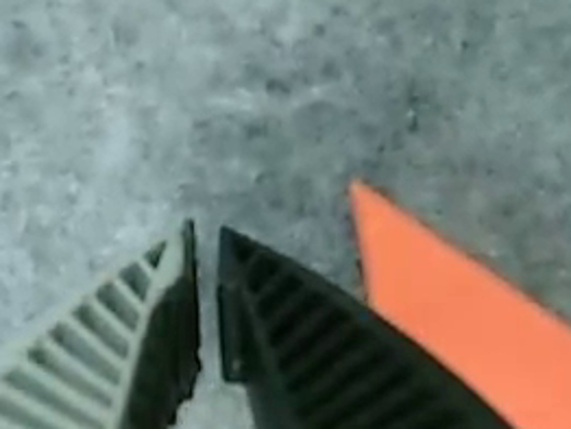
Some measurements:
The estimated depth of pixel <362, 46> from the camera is 125mm.
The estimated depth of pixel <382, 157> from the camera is 129mm.
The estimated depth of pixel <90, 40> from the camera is 124mm.
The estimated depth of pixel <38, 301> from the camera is 133mm.
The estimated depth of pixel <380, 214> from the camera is 124mm.
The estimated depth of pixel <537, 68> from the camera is 126mm.
